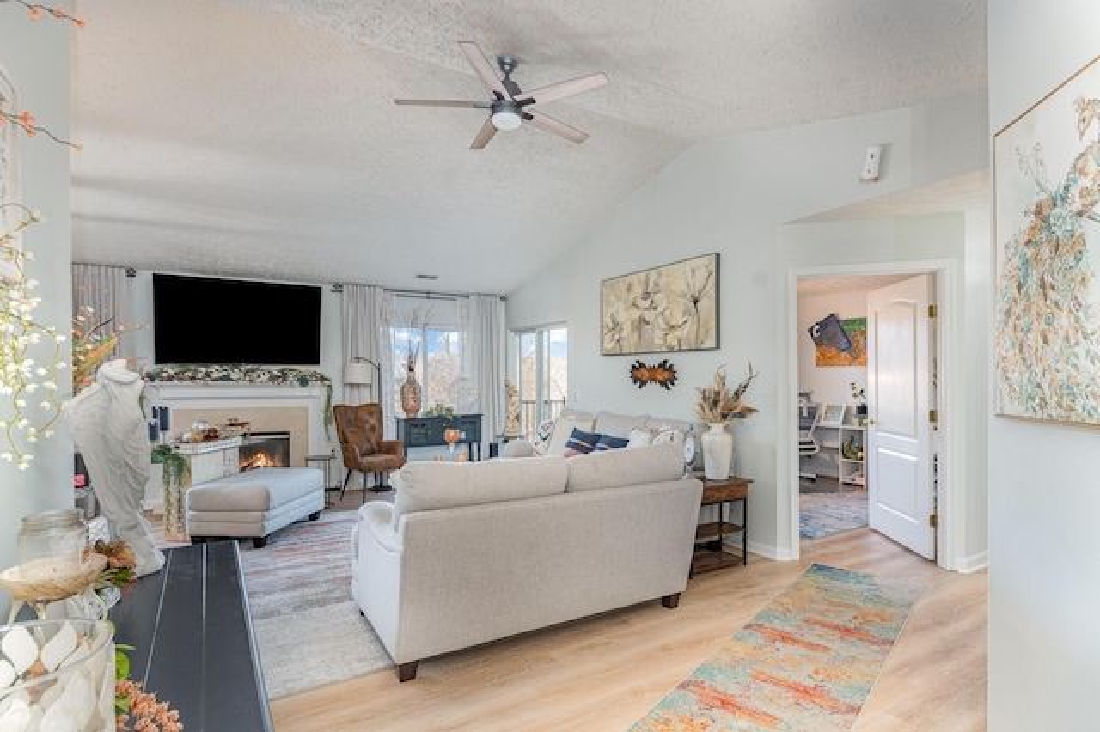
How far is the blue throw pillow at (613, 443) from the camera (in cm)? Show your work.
Edge pixels: (596, 443), (628, 443)
Actual size ~ 26.9 cm
Size in pixels = 628 - 596 = 32 px
Focal length ~ 550 px
Distance = focal length * actual size / size in pixels = 550 * 26.9 / 32 = 462.3 cm
